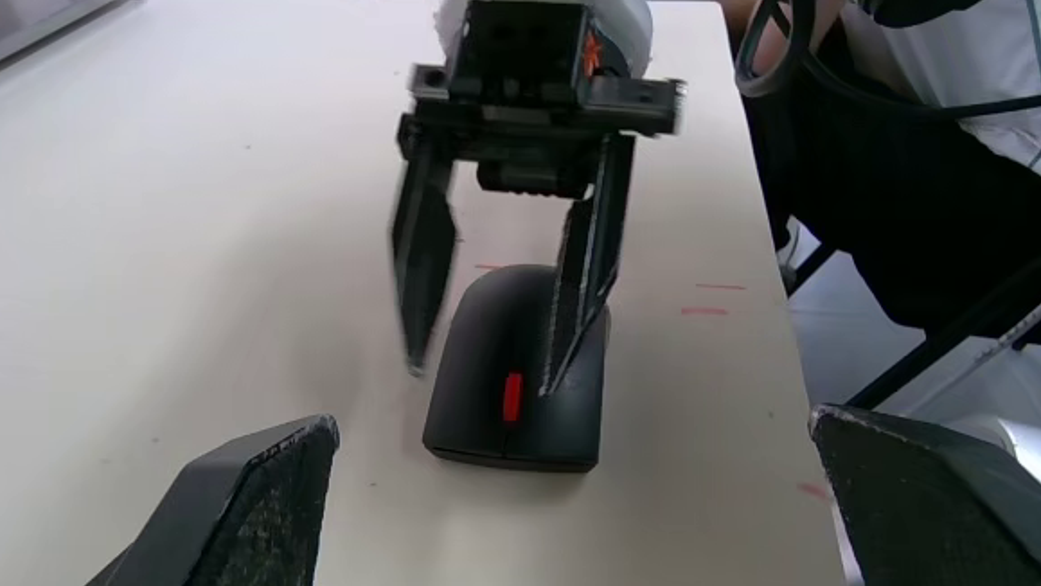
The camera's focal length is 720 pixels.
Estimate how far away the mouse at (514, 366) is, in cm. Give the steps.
Physical size ≈ 6.0 cm
Endpoints: (440, 358), (603, 376)
Size in pixels = √((603 − 440)² + (376 − 358)²) = 164 px
Depth = focal length × physical size ÷ size in pixels = 720 × 6.0 ÷ 164 = 26.3 cm
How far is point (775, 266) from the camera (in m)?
0.333
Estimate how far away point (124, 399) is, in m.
0.262
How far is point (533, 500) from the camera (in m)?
0.224
